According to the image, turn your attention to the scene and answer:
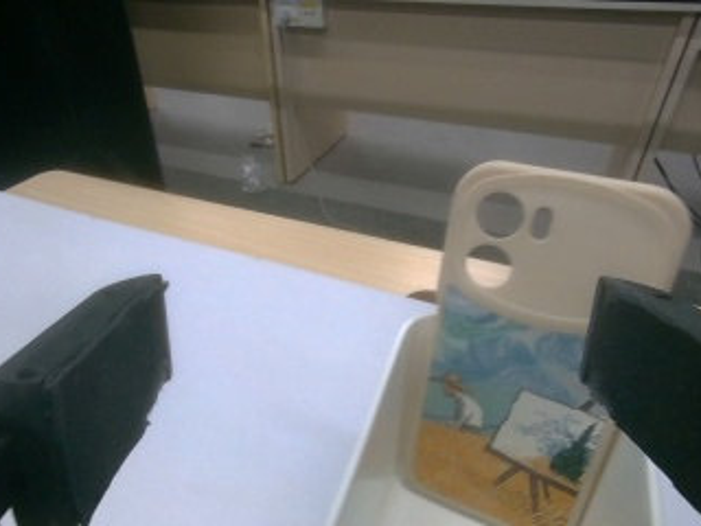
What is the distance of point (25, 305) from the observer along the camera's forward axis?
0.376 meters

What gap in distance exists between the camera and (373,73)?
1.569 m

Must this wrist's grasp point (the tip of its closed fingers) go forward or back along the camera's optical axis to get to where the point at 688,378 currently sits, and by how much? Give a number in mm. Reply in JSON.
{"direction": "back", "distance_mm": 42}

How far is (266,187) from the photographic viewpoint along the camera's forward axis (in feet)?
6.229

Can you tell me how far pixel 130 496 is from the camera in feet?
0.827

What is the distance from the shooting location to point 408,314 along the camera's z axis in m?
0.369

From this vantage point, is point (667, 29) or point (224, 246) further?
point (667, 29)

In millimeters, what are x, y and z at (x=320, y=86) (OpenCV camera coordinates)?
(-105, -615, 1656)

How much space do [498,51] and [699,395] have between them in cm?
153.0

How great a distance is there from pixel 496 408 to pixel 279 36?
163.8cm

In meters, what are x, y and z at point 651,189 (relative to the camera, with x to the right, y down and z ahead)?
(0.101, -0.025, 0.163)

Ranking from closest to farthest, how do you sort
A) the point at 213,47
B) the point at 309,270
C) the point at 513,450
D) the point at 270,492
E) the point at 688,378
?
the point at 688,378, the point at 513,450, the point at 270,492, the point at 309,270, the point at 213,47

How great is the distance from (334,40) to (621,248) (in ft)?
5.104

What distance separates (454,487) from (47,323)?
319mm

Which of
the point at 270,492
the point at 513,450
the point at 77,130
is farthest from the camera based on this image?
the point at 77,130

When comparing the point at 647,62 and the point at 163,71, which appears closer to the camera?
the point at 647,62

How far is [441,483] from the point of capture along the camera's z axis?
239 mm

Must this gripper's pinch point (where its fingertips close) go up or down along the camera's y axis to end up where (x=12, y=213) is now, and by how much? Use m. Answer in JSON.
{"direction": "up", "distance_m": 0.059}

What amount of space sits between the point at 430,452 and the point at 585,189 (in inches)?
5.61

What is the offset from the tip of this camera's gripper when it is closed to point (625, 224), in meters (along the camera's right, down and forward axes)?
(0.091, -0.020, 0.055)

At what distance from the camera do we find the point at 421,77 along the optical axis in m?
1.528

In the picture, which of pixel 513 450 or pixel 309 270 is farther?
pixel 309 270

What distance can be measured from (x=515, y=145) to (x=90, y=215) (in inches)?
77.25

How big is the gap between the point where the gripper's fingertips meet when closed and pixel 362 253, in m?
0.354

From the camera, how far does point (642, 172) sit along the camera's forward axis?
1.470 meters

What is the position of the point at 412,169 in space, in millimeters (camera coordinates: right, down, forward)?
(262, -395, 2034)

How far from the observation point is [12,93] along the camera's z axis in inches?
49.25
